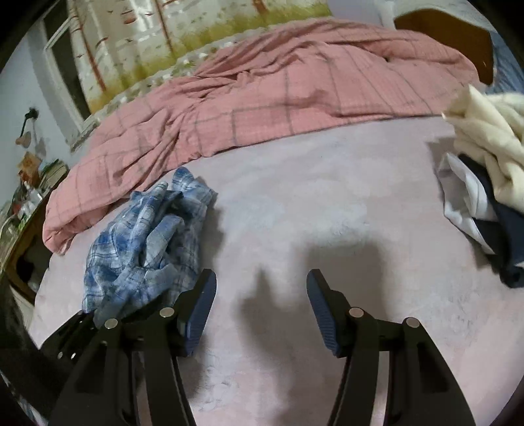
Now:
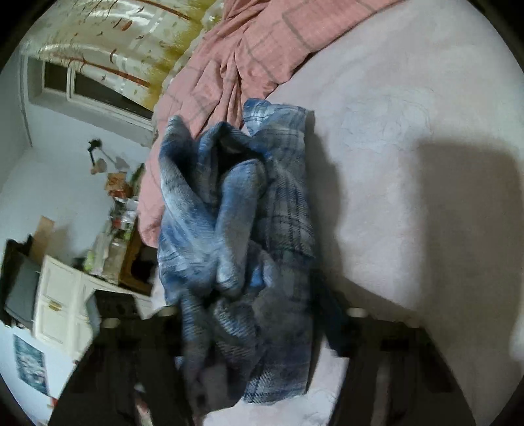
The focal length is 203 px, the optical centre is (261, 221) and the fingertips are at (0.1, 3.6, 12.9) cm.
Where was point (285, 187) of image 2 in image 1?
[191, 235]
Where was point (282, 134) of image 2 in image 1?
[196, 204]
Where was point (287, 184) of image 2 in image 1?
[192, 234]
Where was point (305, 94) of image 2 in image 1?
[217, 177]
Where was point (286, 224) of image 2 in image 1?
[188, 254]
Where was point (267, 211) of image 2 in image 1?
[183, 244]
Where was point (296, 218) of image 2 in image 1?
[193, 252]
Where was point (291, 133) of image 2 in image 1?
[201, 205]
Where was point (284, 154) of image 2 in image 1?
[194, 217]
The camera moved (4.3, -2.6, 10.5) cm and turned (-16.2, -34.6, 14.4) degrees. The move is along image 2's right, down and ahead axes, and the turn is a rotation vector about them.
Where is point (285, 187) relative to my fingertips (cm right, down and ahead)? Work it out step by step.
In image 1: (191, 235)
Lens distortion: too large to triangulate
Depth ≈ 12.2 cm
Right of the camera = (x - centre x) × depth / focal length = (285 - 261) × 12.2 / 203 = 1.4 cm
Down from the camera = (y - centre y) × depth / focal length = (187 - 221) × 12.2 / 203 = -2.0 cm
From the fingertips = (right, down, depth) - fingertips = (1.4, -2.0, 12.2) - (0.1, 3.6, 12.9) = (1.3, -5.6, -0.7) cm
Between the fingers? no
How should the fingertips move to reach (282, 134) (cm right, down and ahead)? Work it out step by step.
In image 1: (196, 204)
Lens distortion: too large to triangulate
Depth ≈ 14.9 cm
Right of the camera ≈ 1.7 cm
Down from the camera ≈ -6.8 cm
From the fingertips = (right, down, depth) - fingertips = (1.7, -6.8, 14.9) - (0.1, 3.6, 12.9) = (1.6, -10.4, 2.0) cm
Between the fingers? no
